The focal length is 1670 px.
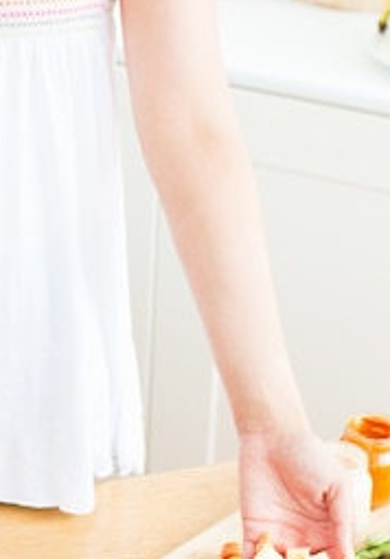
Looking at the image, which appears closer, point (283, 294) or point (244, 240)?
point (244, 240)

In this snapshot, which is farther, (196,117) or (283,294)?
(283,294)

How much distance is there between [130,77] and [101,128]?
80 millimetres

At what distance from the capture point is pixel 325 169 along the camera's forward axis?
249cm

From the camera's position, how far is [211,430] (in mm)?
2767

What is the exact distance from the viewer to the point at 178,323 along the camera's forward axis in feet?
8.89

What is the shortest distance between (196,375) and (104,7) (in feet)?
4.16

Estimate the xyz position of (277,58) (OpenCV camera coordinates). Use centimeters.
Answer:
(13, -34, 254)

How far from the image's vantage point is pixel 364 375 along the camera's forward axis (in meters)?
2.60

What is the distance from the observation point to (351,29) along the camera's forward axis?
2.71m

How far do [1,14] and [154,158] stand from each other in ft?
0.63

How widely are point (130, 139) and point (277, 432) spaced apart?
1258mm

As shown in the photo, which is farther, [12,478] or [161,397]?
[161,397]

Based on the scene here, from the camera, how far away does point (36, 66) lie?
152 centimetres

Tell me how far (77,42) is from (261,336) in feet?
1.06

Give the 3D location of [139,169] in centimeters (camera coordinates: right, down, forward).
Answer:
(-9, -17, 263)

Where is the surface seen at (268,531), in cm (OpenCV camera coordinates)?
(6, 21, 141)

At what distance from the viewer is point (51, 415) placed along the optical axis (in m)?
1.61

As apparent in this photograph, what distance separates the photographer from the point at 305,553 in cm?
138

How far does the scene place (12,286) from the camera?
1578 mm

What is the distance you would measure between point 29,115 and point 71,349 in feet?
0.76
